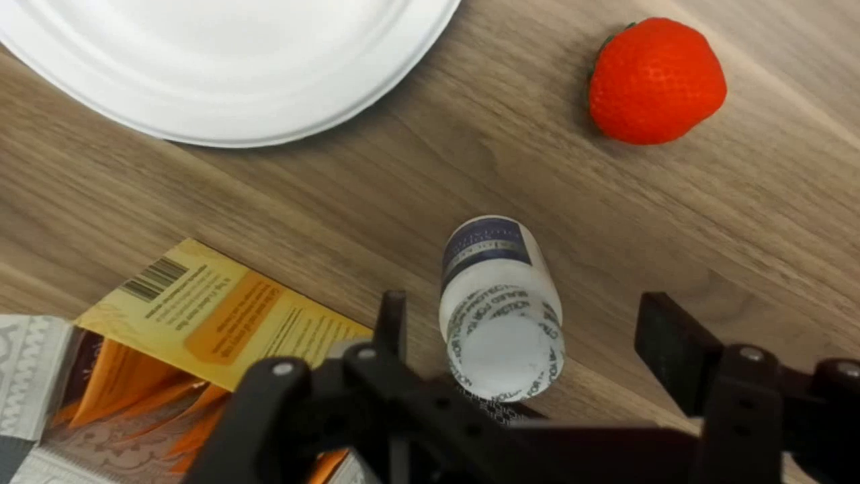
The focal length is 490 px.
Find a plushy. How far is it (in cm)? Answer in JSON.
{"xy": [656, 83], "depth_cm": 16.9}
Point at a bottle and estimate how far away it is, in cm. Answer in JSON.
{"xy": [502, 308], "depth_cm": 16.2}
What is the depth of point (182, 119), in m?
0.21
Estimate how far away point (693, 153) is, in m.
0.22
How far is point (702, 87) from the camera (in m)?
0.17
